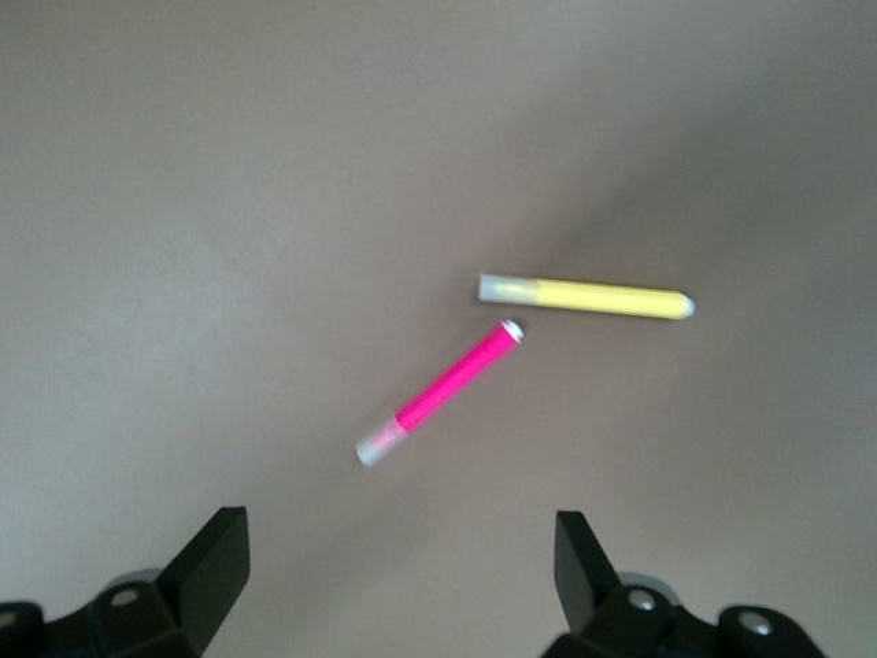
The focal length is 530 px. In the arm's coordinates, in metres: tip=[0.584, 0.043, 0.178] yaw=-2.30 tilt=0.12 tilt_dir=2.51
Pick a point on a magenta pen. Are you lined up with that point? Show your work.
Magenta pen: pixel (441, 395)
Where the gripper would land: (418, 357)
Offset right in the picture ≈ 0.014 m
Offset up in the picture ≈ -0.026 m
Picture right, in the arm's axes = (cos(yaw), sin(yaw)) = (cos(-2.30), sin(-2.30)) = (-0.666, -0.746)
Picture up, in the arm's axes = (-sin(yaw), cos(yaw)) = (0.746, -0.666)
Move = offset right · picture right + offset up · picture up = 0.014 · (-0.666, -0.746) + (-0.026) · (0.746, -0.666) = (-0.029, 0.007) m
Target = tip + move = (0.584, 0.043) + (-0.029, 0.007) = (0.555, 0.050) m
Length of the move = √((-0.029)² + 0.007²) = 0.030 m
Lined up (within 0.02 m)? 0.030 ≥ 0.02, so no
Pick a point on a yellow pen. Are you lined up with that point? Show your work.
Yellow pen: pixel (587, 295)
Where the gripper would land: (418, 357)
Offset right in the picture ≈ 0.105 m
Offset up in the picture ≈ 0.040 m
Picture right, in the arm's axes = (cos(yaw), sin(yaw)) = (cos(-2.30), sin(-2.30)) = (-0.666, -0.746)
Picture up, in the arm's axes = (-sin(yaw), cos(yaw)) = (0.746, -0.666)
Move = offset right · picture right + offset up · picture up = 0.105 · (-0.666, -0.746) + 0.040 · (0.746, -0.666) = (-0.040, -0.105) m
Target = tip + move = (0.584, 0.043) + (-0.040, -0.105) = (0.544, -0.062) m
Length of the move = √((-0.040)² + (-0.105)²) = 0.112 m
Lined up (within 0.02 m)? 0.112 ≥ 0.02, so no
